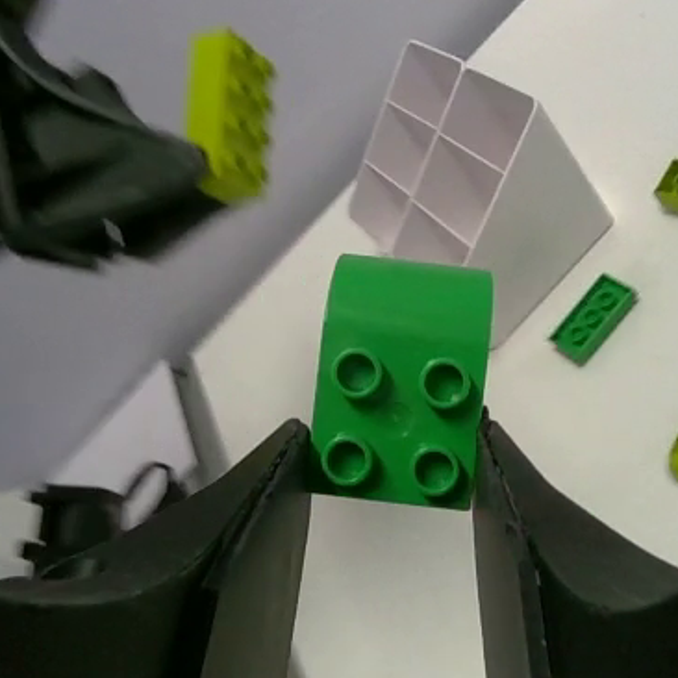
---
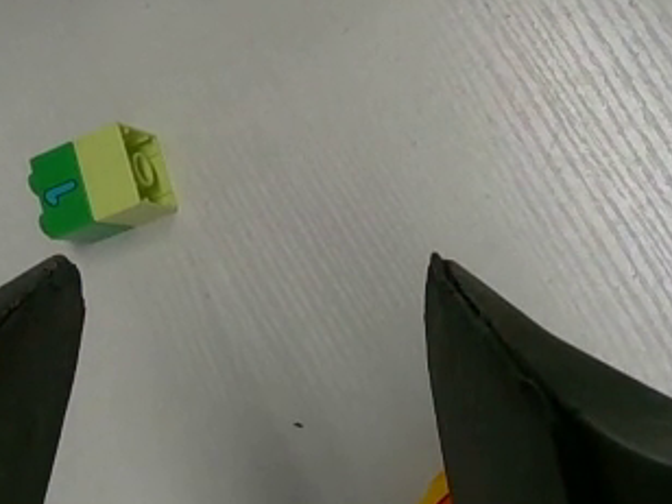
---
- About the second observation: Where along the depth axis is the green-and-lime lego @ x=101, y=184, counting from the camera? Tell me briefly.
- Along the camera's viewing axis, the green-and-lime lego @ x=101, y=184 is 305 mm out.
